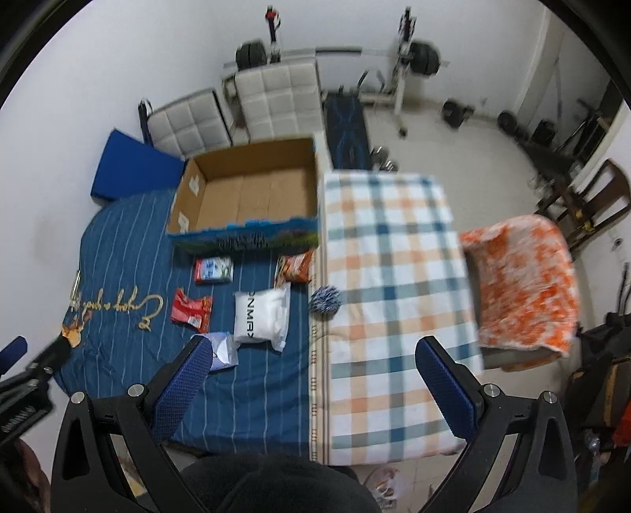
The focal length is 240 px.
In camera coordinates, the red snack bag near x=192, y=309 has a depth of 472 millimeters.
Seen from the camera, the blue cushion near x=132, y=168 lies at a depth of 733 millimeters.
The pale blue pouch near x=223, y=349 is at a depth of 432 millimeters.
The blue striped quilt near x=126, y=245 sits 574 millimeters from the camera.
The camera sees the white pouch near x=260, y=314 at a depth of 434 millimeters.
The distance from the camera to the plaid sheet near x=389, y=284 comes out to 487 millimeters.
